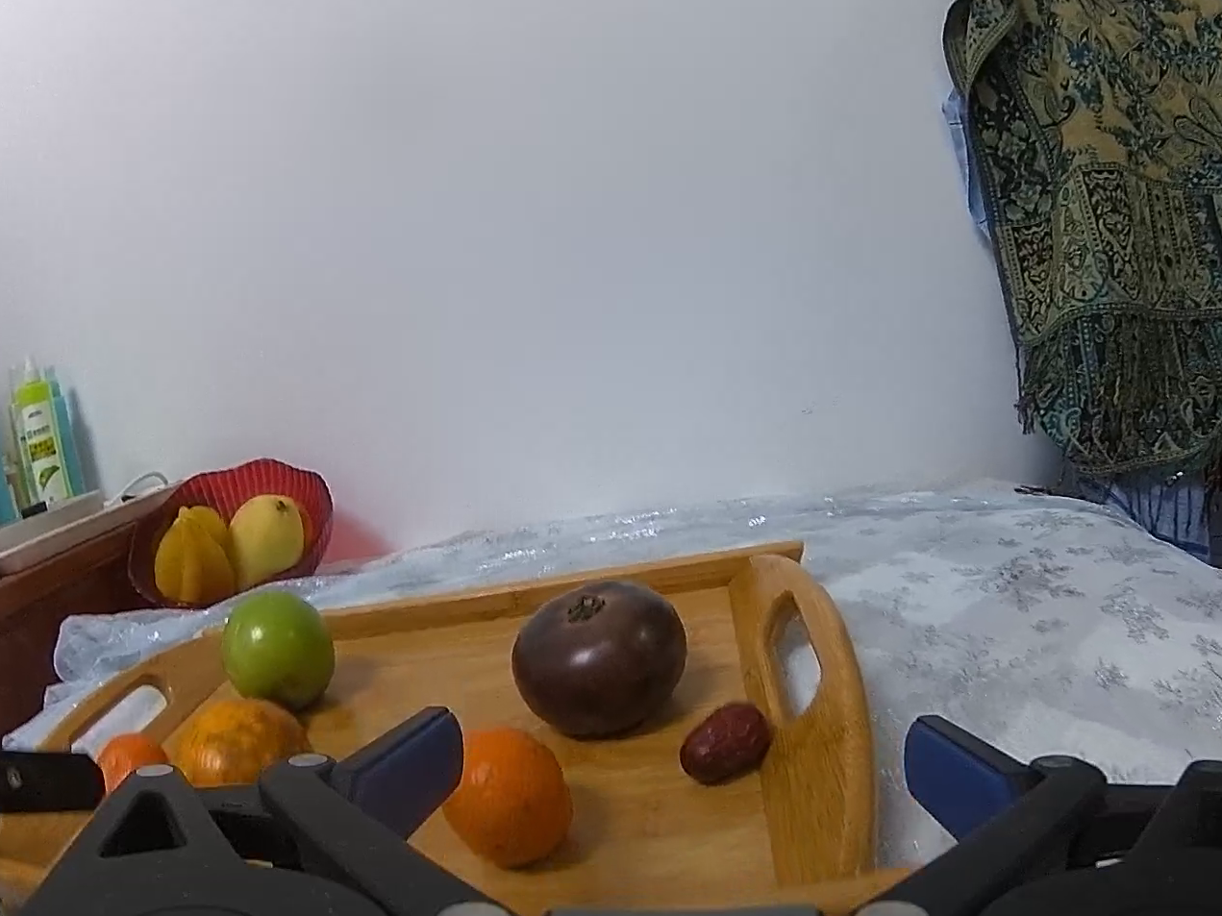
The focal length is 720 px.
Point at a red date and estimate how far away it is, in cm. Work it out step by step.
Position in the image: (729, 743)
Endpoints: (681, 765), (768, 722)
Apparent span = √((768 − 681)² + (765 − 722)²) = 97 px
Real span ≈ 3.1 cm
Distance from the camera = focal length × real span / apparent span = 720 × 3.1 / 97 = 23.0 cm
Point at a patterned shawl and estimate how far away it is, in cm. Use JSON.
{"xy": [1166, 136], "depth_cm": 51.9}
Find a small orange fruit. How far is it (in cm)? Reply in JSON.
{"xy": [510, 808], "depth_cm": 18.2}
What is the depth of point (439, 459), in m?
0.720
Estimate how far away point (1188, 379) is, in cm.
54.5
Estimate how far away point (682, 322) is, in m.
0.682
